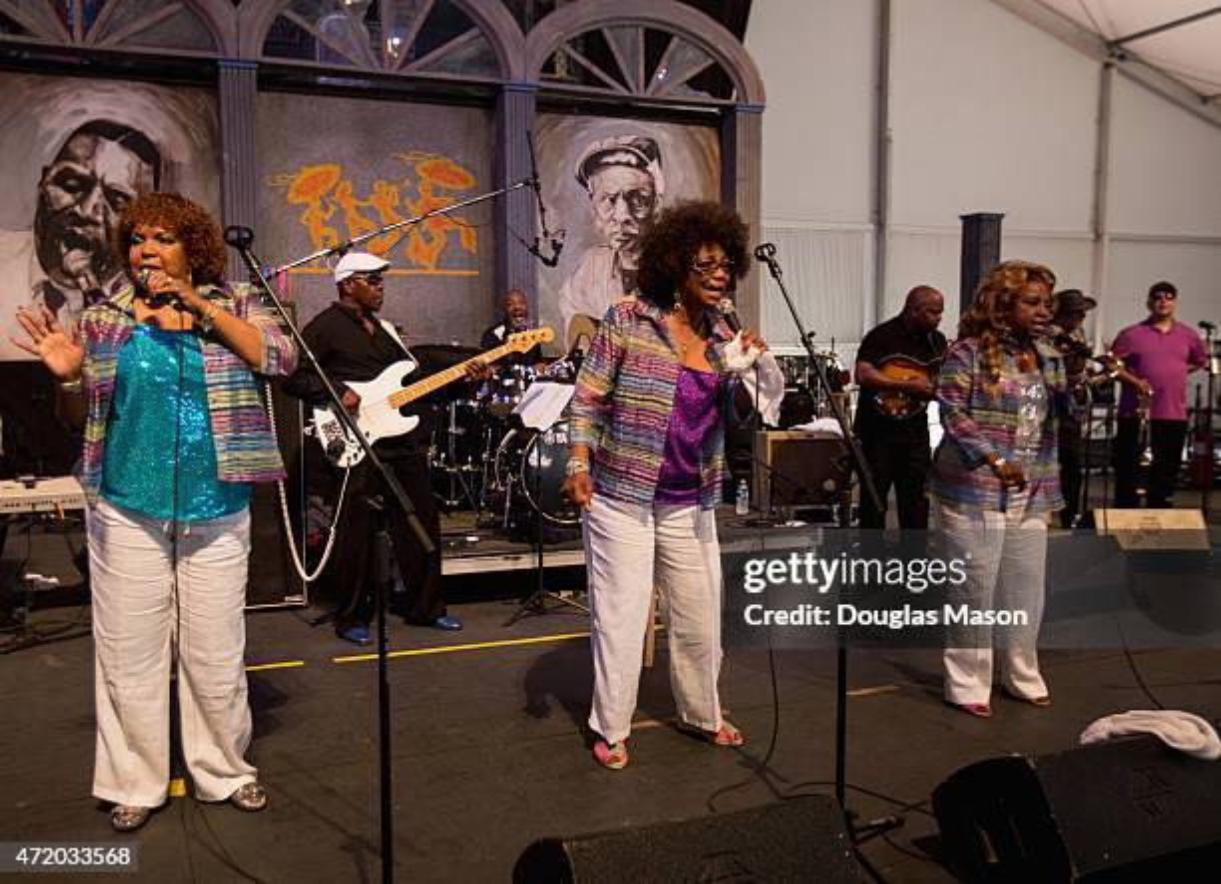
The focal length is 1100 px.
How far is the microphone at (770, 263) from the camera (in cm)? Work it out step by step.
Opposite edges: (768, 242), (779, 283)
Actual size across the view ~ 14.5 cm
Size in pixels = sqrt((779 - 768)**2 + (283 - 242)**2) = 42 px
Distance from the camera = focal length * actual size / size in pixels = 1100 * 14.5 / 42 = 379.8 cm
